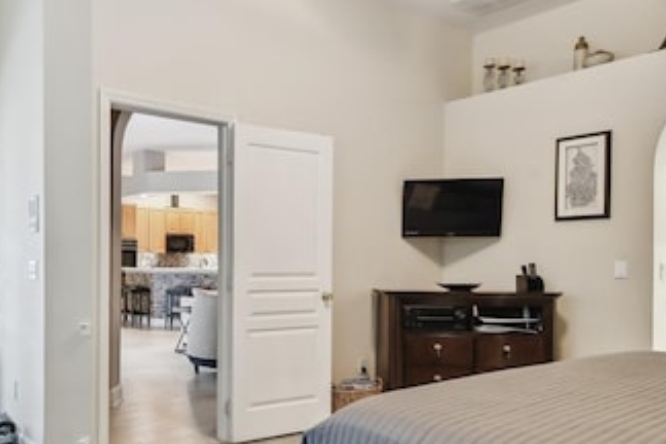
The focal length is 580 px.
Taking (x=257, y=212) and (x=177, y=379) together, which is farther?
(x=177, y=379)

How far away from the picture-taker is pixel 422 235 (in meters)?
5.07

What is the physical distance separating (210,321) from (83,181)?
283cm

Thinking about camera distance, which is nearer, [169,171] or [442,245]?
[442,245]

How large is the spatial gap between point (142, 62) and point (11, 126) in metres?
0.98

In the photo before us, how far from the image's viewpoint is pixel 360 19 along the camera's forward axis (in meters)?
4.86

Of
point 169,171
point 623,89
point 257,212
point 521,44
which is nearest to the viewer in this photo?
point 257,212

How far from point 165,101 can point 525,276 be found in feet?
10.2

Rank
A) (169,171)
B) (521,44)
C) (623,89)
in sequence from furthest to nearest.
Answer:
(169,171), (521,44), (623,89)

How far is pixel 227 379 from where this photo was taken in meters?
3.67

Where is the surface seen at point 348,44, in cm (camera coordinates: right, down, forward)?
(7, -136, 474)

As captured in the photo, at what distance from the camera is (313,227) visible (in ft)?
13.7

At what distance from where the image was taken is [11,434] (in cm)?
307

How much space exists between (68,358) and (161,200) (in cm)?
975

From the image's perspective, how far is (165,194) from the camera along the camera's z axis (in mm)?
11341

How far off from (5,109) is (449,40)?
387 centimetres

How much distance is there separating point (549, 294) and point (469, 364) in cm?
78

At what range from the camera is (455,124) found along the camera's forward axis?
5.52 metres

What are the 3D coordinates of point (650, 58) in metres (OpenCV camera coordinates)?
(2.11, -1.09, 4.64)

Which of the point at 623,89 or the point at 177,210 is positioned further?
the point at 177,210

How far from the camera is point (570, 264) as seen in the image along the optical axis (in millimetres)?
4869

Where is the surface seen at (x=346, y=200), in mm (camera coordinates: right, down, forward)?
(65, -153, 4653)

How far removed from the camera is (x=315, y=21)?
4.49 metres
